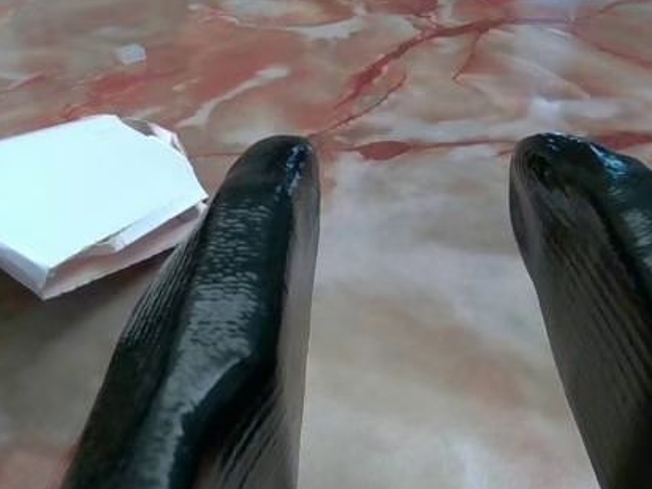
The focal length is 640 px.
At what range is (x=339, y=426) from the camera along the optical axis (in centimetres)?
15.8

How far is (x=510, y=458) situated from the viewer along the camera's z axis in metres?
0.149

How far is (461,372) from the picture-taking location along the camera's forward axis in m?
0.169

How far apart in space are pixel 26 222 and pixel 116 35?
0.264 m

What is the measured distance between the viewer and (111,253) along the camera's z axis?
175mm

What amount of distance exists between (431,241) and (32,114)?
0.208 metres

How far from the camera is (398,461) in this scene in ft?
0.493

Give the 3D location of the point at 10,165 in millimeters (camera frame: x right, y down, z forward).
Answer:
(-92, -23, 188)

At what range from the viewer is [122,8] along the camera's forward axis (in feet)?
1.436

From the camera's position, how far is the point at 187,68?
0.341 m

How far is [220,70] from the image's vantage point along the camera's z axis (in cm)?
33.7

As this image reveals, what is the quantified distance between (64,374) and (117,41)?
26.6cm

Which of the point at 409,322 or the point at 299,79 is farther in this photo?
the point at 299,79

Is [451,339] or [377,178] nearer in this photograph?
[451,339]

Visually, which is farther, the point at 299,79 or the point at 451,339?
the point at 299,79

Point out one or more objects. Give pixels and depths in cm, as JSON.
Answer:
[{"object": "paper", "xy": [68, 195], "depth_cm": 19.0}]

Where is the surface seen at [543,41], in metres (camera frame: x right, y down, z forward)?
(0.122, -0.113, 0.347)

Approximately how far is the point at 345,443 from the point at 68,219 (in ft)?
0.305
